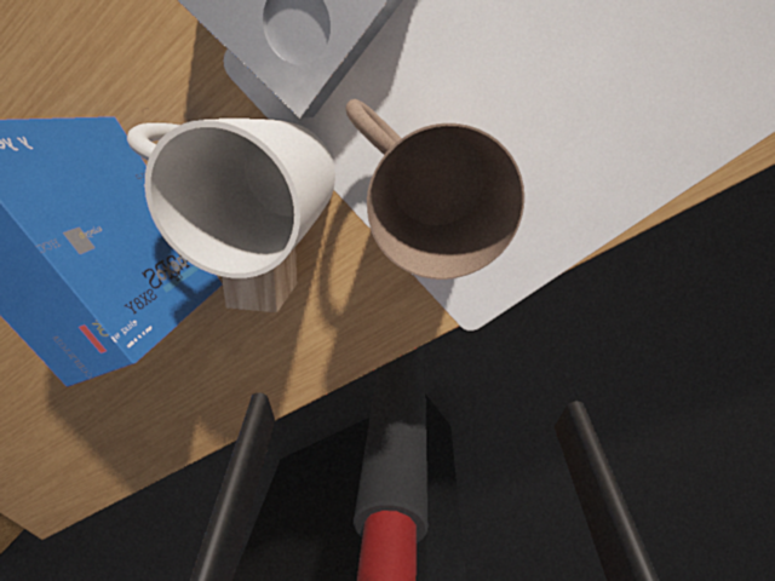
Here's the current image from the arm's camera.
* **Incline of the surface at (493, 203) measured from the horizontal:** 84°
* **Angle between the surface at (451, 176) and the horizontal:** 0°
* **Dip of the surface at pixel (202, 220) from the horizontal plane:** 89°
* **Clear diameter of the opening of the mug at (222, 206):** 77 millimeters
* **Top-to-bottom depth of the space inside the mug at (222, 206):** 110 millimeters
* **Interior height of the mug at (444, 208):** 88 millimeters
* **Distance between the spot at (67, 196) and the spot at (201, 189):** 79 millimeters
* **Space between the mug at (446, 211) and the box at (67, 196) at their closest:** 170 millimeters
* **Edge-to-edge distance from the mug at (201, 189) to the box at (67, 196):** 57 millimeters
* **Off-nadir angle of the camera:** 26°
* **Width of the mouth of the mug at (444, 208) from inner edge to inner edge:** 85 millimeters
